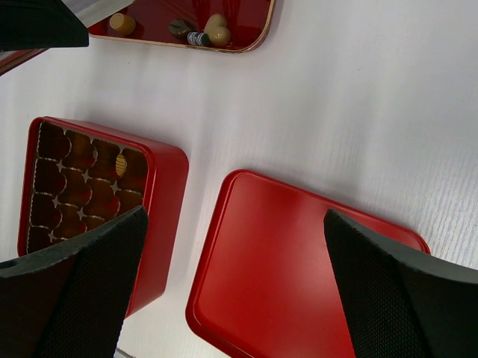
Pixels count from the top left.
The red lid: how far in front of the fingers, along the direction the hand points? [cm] 1.0
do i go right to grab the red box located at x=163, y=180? Nope.
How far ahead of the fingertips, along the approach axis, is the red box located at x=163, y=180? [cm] 9.4
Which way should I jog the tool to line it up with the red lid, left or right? right
